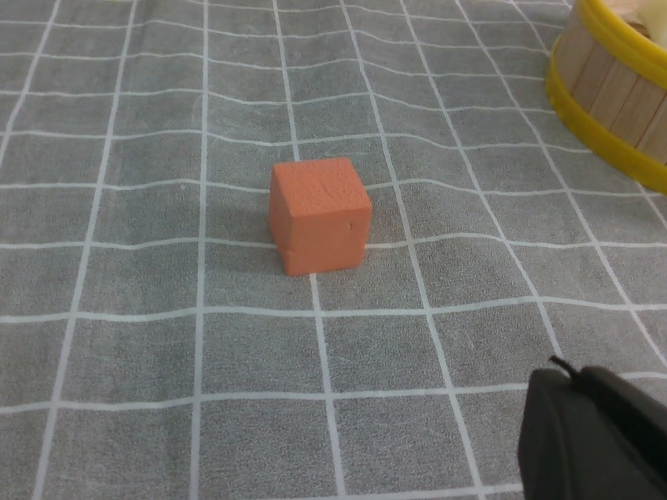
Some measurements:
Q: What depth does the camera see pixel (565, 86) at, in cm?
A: 38.9 cm
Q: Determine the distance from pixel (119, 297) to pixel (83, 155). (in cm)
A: 9.6 cm
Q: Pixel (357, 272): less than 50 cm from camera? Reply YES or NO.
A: YES
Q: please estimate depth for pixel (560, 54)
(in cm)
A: 40.2 cm
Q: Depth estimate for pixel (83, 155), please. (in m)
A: 0.306 m
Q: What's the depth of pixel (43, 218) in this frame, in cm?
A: 27.2 cm
